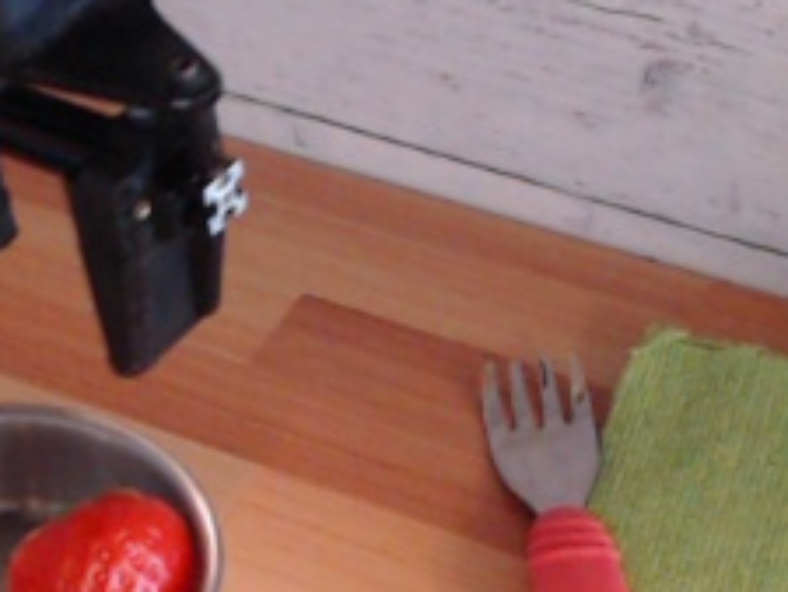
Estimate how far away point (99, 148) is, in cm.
38.5
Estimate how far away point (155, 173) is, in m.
0.378
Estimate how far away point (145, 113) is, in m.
0.379
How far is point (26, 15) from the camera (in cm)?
37.5
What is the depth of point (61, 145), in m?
0.392
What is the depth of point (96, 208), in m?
0.381
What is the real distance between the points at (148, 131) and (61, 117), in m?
0.027
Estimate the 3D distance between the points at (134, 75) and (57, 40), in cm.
2.0
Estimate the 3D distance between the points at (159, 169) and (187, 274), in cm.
3.7
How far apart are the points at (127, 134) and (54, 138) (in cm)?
2.2
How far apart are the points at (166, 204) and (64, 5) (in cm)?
4.0
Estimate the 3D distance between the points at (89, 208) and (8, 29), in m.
0.034
